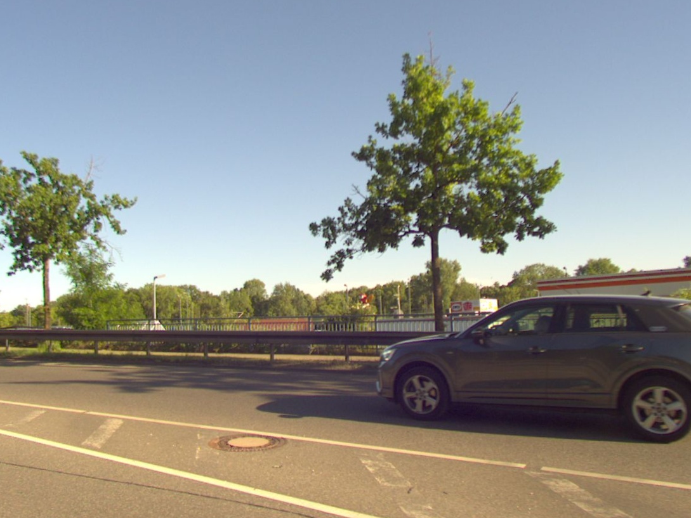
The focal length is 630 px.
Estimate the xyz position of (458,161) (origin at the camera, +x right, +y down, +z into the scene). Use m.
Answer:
(2.32, -1.96, 13.53)

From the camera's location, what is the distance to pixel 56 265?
22.6 m

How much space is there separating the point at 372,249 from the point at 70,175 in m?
11.4

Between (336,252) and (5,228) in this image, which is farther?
(5,228)

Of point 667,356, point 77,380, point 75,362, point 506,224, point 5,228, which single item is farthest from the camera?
point 5,228

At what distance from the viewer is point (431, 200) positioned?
44.8 feet

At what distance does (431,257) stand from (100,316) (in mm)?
14621

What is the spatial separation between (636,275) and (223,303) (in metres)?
13.9

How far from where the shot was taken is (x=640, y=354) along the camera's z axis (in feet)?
22.2

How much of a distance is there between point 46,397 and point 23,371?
15.7ft

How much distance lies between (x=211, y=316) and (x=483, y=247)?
1056cm

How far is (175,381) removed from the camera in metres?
12.0

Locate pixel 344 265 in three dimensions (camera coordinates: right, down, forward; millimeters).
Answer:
(-31, 159, 14658)

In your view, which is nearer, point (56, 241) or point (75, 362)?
point (75, 362)

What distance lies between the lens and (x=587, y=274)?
75.0 ft

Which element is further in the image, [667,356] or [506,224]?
[506,224]

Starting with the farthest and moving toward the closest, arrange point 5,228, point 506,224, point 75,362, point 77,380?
point 5,228 > point 75,362 > point 506,224 > point 77,380

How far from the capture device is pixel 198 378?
40.4 ft

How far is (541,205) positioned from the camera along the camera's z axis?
1381 centimetres

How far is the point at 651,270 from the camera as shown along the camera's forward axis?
2159 cm

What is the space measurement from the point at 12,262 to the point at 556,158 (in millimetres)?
17564

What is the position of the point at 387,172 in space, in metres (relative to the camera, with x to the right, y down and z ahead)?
(0.90, -1.85, 14.22)

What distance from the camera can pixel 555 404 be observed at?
7.18 m
